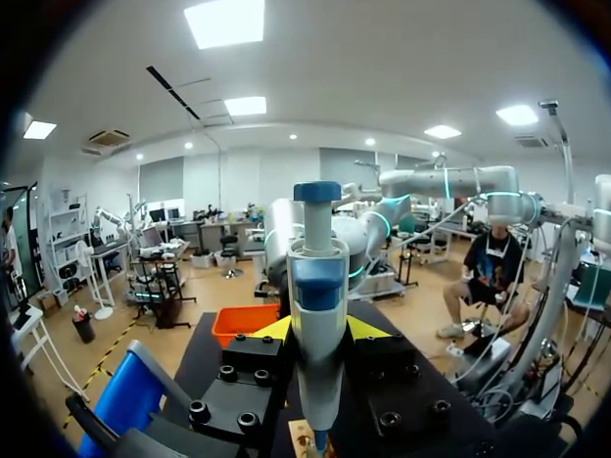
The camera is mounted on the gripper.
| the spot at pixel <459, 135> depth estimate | 3.27 metres |
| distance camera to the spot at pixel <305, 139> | 4.58 metres |
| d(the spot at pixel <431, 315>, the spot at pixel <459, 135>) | 3.90 metres |
